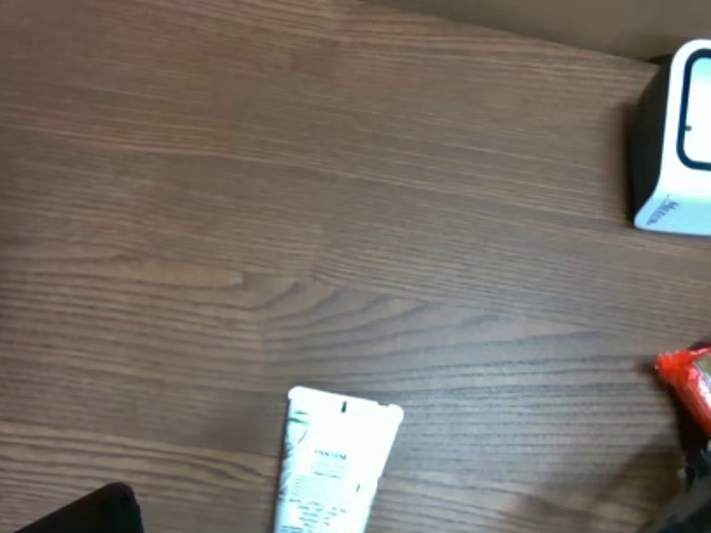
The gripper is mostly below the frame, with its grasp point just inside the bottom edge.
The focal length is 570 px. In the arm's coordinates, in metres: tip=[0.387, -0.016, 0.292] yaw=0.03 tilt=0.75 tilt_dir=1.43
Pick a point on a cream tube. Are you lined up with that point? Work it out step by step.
Cream tube: at (341, 430)
Going straight down, the gripper lands at: (358, 487)
Error right in the image ≈ -0.013 m
Error up in the image ≈ 0.035 m
Image right, in the arm's axes = (cos(yaw), sin(yaw)) = (cos(0.03), sin(0.03)) = (1.000, 0.030)
Image up, in the arm's axes = (-sin(yaw), cos(yaw)) = (-0.030, 1.000)
Move = error right * image right + error up * image up = -0.013 * (1.000, 0.030) + 0.035 * (-0.030, 1.000) = (-0.014, 0.035) m
New position = tip + move = (0.387, -0.016) + (-0.014, 0.035) = (0.373, 0.019) m
Distance to move = sqrt((-0.014)^2 + 0.035^2) = 0.038 m
Lined up (within 0.02 m)? 0.038 >= 0.02, so no
